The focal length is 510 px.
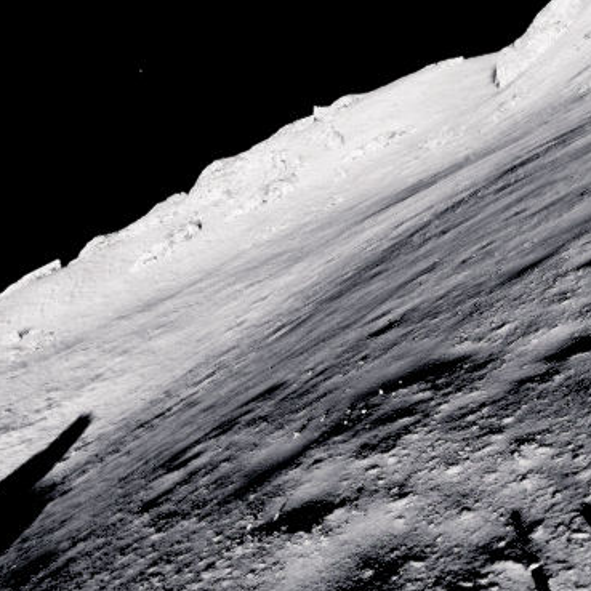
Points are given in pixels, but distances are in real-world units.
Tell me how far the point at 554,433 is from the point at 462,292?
4523 mm

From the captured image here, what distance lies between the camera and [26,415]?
3739cm

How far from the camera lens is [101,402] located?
32.4 metres

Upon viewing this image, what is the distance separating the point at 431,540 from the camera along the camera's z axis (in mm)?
2550

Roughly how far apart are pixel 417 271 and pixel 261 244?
51.3m

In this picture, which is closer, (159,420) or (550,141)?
(159,420)

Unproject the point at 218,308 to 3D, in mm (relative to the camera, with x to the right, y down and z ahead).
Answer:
(-5847, 1059, 38339)

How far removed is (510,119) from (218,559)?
189 feet

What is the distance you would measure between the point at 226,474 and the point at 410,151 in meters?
63.9

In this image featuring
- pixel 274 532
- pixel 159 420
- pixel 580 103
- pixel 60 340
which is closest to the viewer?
pixel 274 532

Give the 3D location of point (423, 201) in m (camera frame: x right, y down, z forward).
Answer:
(6.84, -5.00, 28.32)

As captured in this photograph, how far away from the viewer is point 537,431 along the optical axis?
3007 millimetres

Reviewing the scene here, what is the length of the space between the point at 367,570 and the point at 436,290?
6251mm

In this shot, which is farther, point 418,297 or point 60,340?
point 60,340

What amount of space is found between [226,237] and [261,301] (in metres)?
41.5

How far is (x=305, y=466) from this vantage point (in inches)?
165

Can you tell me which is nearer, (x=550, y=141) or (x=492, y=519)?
(x=492, y=519)

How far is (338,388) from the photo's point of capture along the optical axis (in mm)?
6047

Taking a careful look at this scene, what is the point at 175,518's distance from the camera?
16.1 feet

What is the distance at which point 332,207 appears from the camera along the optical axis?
61.5 metres

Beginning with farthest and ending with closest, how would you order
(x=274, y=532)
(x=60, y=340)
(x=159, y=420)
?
(x=60, y=340) → (x=159, y=420) → (x=274, y=532)

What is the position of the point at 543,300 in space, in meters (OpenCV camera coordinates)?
(2.39, 0.06, 5.06)

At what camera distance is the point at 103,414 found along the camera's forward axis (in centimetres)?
2960
